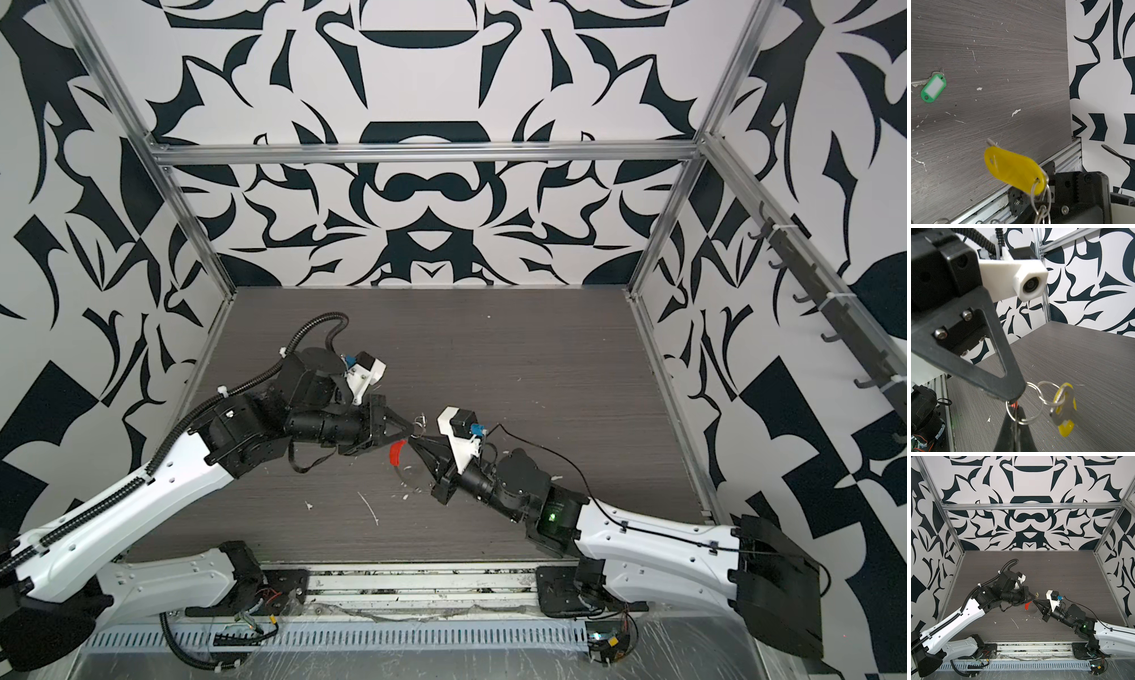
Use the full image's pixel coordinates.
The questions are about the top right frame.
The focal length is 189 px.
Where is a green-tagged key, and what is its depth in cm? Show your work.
Location: (933, 88)
Opposite edges: (921, 92), (946, 81)
Apparent span = √((946 - 921)² + (92 - 81)²) = 27 px
Physical span ≈ 4.1 cm
Distance = focal length × physical span / apparent span = 189 × 4.1 / 27 = 28.7 cm
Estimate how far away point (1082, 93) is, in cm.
70.6
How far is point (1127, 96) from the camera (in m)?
0.616
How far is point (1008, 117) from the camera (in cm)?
43.7
